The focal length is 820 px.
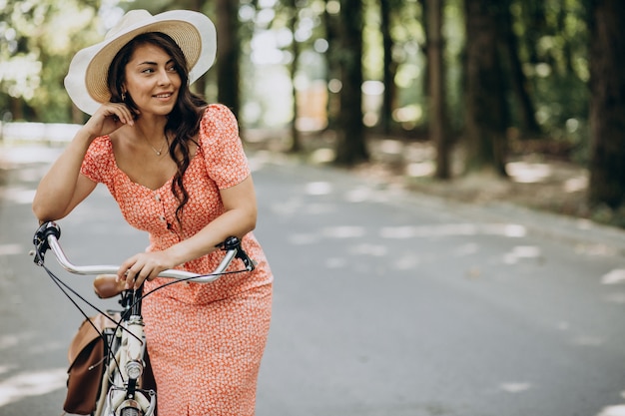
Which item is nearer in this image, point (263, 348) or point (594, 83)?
point (263, 348)

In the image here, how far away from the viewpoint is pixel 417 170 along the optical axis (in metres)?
20.0

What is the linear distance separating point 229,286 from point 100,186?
14.5 meters

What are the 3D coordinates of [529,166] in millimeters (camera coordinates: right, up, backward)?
(5166, 998, -19469)

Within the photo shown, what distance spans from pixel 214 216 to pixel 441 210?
416 inches

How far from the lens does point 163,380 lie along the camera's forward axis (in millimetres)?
2932

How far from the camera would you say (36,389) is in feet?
16.8

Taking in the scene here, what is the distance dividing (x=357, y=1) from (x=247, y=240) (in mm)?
19105

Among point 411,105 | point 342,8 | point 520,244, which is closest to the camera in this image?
point 520,244

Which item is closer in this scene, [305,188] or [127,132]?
[127,132]

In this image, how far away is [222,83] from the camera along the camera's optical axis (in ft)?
88.1

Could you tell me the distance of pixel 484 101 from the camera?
52.2 ft

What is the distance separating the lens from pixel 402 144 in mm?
28531

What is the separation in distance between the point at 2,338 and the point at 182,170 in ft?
13.5

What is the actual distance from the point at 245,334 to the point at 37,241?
77cm

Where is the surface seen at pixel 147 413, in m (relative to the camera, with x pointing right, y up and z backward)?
(-0.54, -0.67, -2.67)

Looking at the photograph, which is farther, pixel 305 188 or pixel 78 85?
pixel 305 188

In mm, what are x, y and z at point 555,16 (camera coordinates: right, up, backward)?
(7585, 5981, -25531)

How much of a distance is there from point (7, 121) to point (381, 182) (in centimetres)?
972

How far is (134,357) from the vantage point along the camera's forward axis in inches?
105

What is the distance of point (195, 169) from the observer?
281 centimetres

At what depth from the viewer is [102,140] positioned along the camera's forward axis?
2945 millimetres

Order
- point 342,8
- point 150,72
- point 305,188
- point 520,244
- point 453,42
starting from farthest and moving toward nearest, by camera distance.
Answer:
point 453,42 > point 342,8 > point 305,188 > point 520,244 > point 150,72
